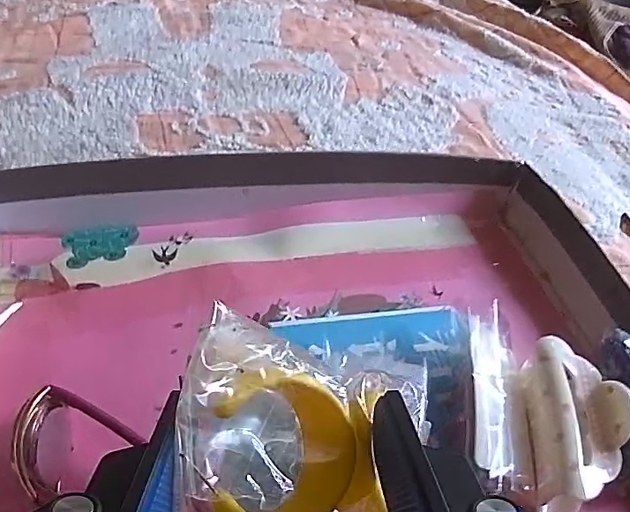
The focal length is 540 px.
The camera depth at the point at x=69, y=325 is 20.7 centimeters.
The actual distance between the point at x=177, y=163 and the point at x=309, y=199 is close to 7.0 centimeters.
The point at x=177, y=163 appears at a camera distance of 24.8 centimeters.
